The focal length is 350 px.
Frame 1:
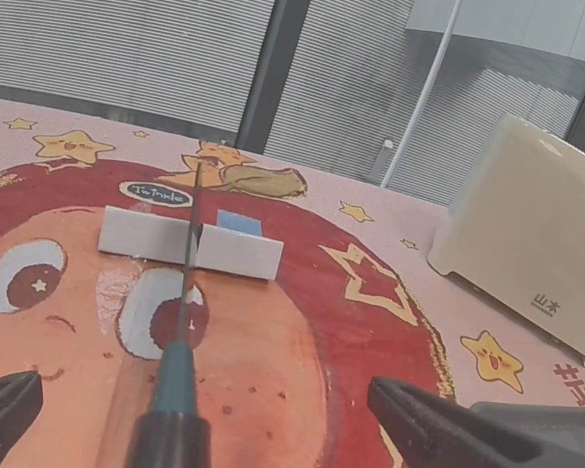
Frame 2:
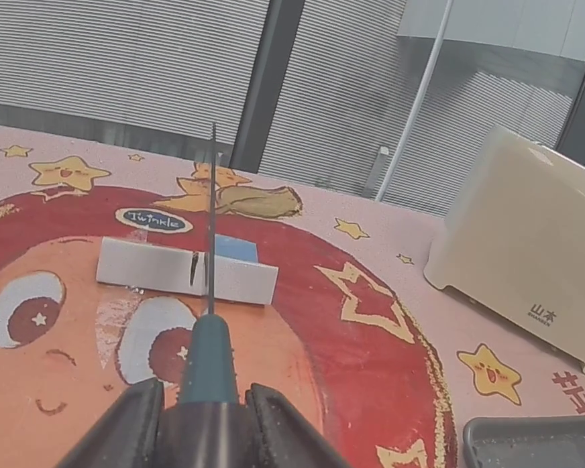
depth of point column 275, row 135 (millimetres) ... 1118
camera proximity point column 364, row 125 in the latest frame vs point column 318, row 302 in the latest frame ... point column 318, row 302 in the latest frame
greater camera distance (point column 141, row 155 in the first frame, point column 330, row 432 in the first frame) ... point column 141, row 155 in the first frame
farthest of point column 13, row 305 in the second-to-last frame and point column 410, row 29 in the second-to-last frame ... point column 410, row 29 in the second-to-last frame
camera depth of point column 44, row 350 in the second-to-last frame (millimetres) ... 130
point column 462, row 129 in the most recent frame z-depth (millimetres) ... 1288
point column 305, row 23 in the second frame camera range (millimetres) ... 957
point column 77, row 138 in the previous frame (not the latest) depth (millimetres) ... 316
